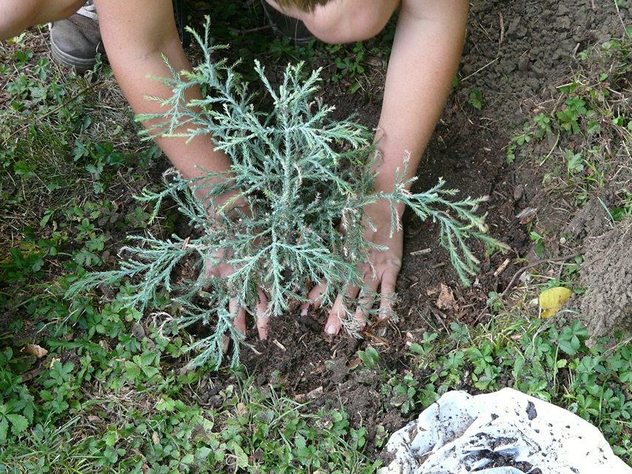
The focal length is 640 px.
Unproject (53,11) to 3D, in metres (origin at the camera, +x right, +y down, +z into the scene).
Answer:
(-0.93, -0.80, 2.29)

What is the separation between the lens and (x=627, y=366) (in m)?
1.99

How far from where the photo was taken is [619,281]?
196 centimetres

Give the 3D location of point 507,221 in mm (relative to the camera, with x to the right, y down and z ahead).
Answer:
(723, -57, 2406)

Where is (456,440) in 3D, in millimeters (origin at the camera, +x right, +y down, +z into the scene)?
(429, 622, 1951)

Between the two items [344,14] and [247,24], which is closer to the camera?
[344,14]

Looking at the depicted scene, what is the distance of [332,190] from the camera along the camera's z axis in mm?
2202

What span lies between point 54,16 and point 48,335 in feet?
3.79

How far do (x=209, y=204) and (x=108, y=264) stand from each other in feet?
1.77

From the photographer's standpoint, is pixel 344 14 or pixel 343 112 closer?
pixel 344 14

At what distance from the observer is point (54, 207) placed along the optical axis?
8.46ft

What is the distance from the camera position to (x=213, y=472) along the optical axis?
2073 mm

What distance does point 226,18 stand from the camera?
2.88 m

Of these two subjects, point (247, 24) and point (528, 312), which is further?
point (247, 24)

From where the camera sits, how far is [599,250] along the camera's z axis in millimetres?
2140

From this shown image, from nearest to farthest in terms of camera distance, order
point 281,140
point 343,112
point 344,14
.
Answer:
point 344,14 → point 281,140 → point 343,112

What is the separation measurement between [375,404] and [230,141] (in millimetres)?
1013

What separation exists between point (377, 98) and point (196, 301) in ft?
3.64

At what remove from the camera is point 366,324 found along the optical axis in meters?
2.32

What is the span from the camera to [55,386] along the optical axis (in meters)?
2.24

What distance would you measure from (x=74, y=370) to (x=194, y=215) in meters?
0.70

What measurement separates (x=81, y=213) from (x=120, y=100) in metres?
0.59

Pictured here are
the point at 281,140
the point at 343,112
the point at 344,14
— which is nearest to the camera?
the point at 344,14
